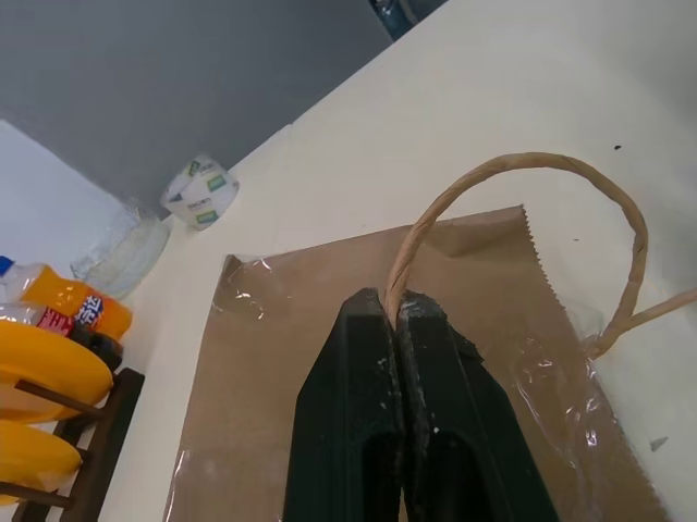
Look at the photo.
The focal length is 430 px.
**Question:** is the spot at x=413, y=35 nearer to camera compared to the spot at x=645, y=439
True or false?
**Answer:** false

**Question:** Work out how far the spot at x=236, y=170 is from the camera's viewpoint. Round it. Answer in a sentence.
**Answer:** It's 25 inches away.

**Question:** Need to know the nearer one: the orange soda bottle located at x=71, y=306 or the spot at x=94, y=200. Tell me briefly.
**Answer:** The orange soda bottle located at x=71, y=306, I think.

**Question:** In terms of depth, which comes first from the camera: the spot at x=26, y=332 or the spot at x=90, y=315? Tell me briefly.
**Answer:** The spot at x=26, y=332, it seems.

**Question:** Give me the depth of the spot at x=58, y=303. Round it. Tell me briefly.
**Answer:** 19 inches.

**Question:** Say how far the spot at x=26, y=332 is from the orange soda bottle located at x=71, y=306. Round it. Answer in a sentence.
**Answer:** My estimate is 7 inches.

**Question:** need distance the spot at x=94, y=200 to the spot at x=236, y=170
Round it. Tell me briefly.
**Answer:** Roughly 12 inches in a straight line.

